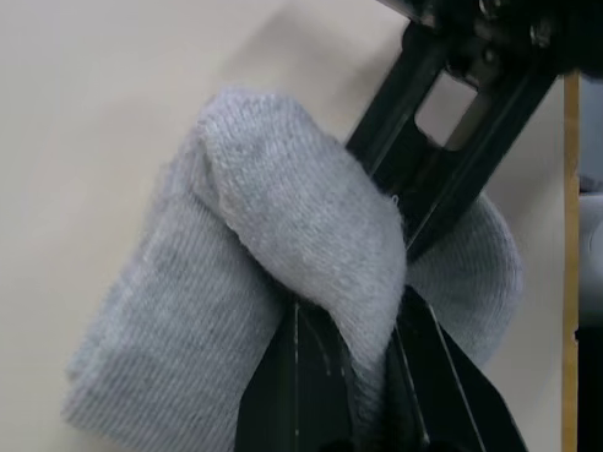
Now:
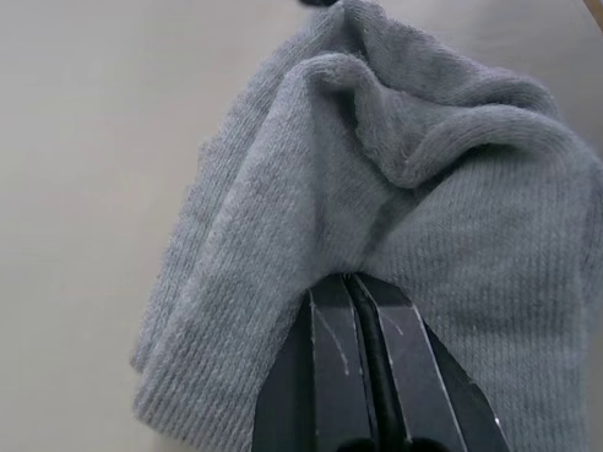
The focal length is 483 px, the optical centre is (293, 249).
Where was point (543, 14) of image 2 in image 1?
hidden
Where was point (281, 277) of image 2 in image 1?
moved
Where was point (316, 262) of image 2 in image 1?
moved
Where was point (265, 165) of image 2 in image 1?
moved
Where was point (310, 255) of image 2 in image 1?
moved
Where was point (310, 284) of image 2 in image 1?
moved
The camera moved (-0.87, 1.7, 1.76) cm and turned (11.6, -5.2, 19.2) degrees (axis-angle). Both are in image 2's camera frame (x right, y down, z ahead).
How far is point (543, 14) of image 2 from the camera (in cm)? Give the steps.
Match in image 1: hidden, so can't triangulate
Estimated depth ≈ 14.4 cm
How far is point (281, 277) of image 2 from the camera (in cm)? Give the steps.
Match in image 1: it moved, so can't triangulate
Estimated depth ≈ 8.4 cm
